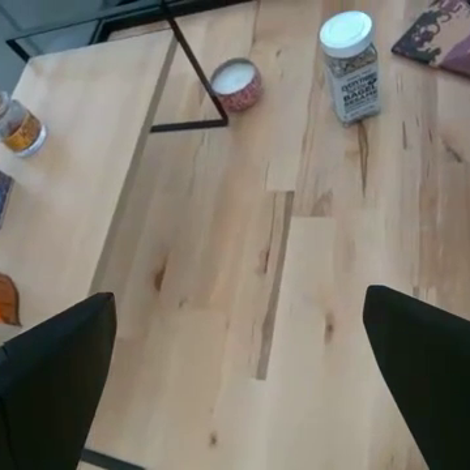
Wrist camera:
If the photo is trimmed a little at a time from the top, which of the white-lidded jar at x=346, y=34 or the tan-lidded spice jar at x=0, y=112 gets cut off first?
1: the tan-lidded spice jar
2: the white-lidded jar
2

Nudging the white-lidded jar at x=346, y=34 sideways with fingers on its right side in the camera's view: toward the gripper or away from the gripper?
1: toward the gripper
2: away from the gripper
1

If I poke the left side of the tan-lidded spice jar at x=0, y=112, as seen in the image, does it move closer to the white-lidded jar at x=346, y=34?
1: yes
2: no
1

